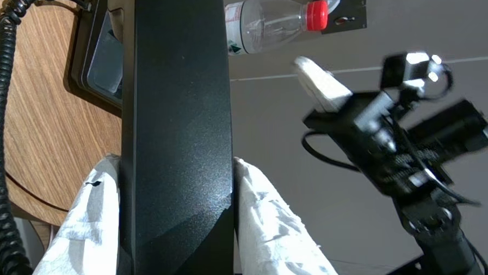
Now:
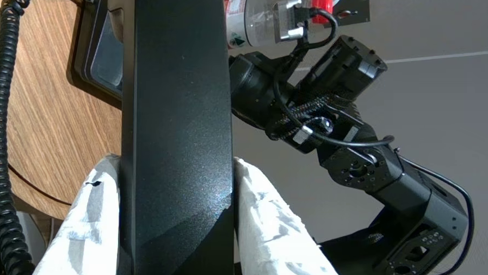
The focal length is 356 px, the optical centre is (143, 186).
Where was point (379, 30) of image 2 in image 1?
[375, 36]
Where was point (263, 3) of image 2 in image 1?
[258, 11]
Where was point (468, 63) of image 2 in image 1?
[465, 68]
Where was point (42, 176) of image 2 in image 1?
[38, 183]
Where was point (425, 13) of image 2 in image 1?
[421, 20]
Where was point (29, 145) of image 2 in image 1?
[25, 152]
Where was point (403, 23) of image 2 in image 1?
[400, 29]
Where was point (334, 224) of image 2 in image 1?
[333, 229]
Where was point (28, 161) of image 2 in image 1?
[24, 168]
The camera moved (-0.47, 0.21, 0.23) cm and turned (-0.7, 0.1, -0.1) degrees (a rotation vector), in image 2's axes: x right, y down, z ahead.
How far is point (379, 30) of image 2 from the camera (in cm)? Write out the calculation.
Match in image 1: (375, 36)
Lens distortion: small
Without the rotation = (375, 36) rotated by (0.7, -0.1, 0.1) degrees = (376, 31)
Shift in x = 376 - 379 = -3 px, too small to triangulate
Depth by eye: about 81.9 cm
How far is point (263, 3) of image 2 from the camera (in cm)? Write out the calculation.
Match in image 1: (258, 11)
Lens distortion: small
Without the rotation = (258, 11) rotated by (0.7, -0.1, 0.1) degrees = (258, 6)
Shift in x = 258 - 263 = -5 px, too small to triangulate
Depth by eye: about 42.3 cm
